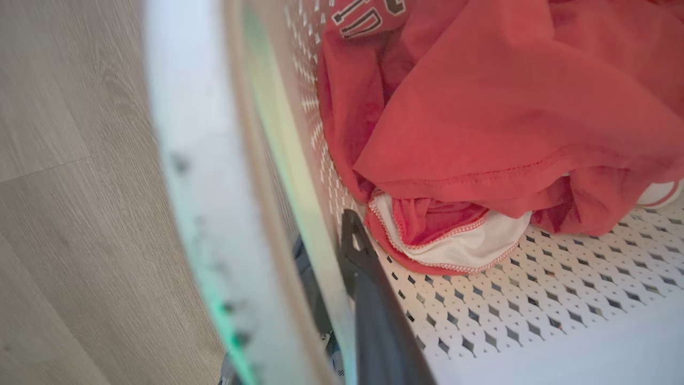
Q: depth of point (125, 285)
a: 0.294 m
b: 0.425 m
A: b
Q: From the camera, how far is point (132, 45)?
a: 0.332 m
b: 0.705 m
A: a
Q: Of the two, point (118, 41) and point (137, 214), which one is farther back?
a: point (118, 41)
b: point (137, 214)
A: b
Q: Compare the depth of point (90, 207) and point (210, 341); which is closer to the camera?
a: point (90, 207)
b: point (210, 341)
A: a
Q: Looking at this photo, what's the depth of point (87, 88)?
a: 0.534 m
b: 0.338 m
c: 0.845 m
d: 0.213 m
A: b
Q: What's the length of the vector from point (125, 285) to point (87, 88)?
a: 0.312 m
b: 0.161 m
A: a
